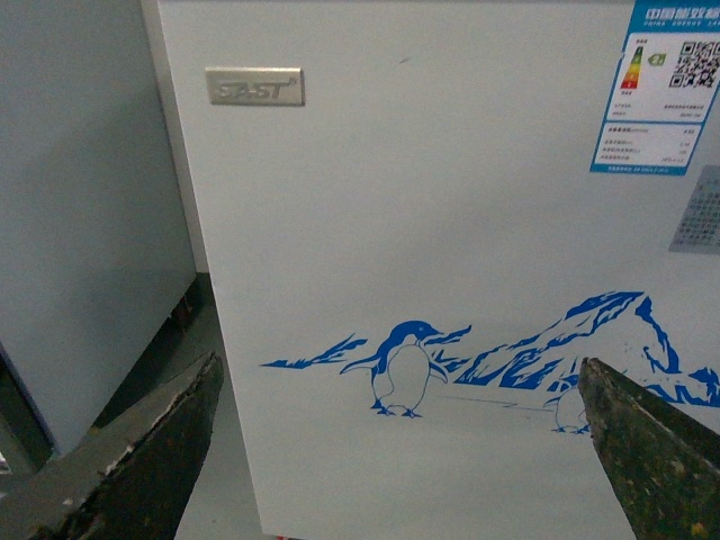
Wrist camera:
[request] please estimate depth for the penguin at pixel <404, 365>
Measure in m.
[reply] roughly 0.433 metres
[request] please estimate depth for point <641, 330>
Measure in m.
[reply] roughly 0.377 metres
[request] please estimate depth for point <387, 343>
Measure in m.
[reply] roughly 0.422 metres
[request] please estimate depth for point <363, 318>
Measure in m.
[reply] roughly 0.410 metres
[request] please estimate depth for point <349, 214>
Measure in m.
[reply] roughly 0.359 metres
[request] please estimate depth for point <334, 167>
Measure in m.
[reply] roughly 0.342 metres
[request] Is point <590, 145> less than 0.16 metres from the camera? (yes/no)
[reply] no
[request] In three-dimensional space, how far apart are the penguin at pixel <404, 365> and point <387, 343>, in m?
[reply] roughly 0.030 metres
